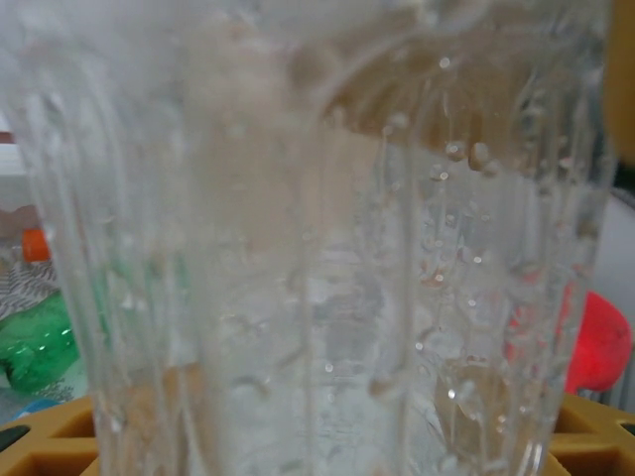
(1) Roughly how much farther back than the spot at (17, 234) is the spot at (613, 217), in mm? Tell me briefly.
Solution: Around 179 millimeters, I think.
(2) Roughly how much farther back than the spot at (66, 411) is the spot at (18, 221), in mm? Tell me briefly.
Solution: Around 298 millimeters, I think.
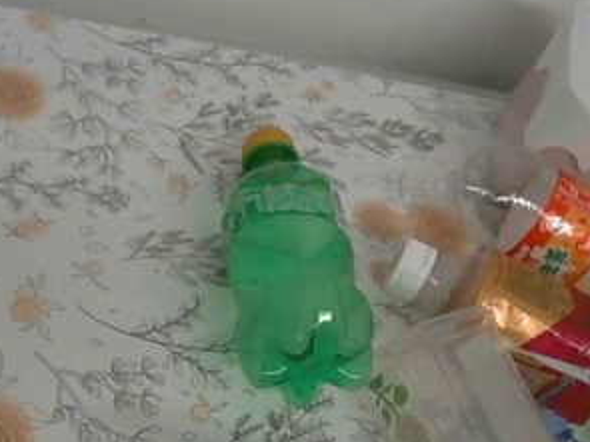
(3) Roughly how much farther back than the spot at (389, 349) is the spot at (339, 75), in mm? Tell me briefly.
Solution: Around 183 millimeters, I think.
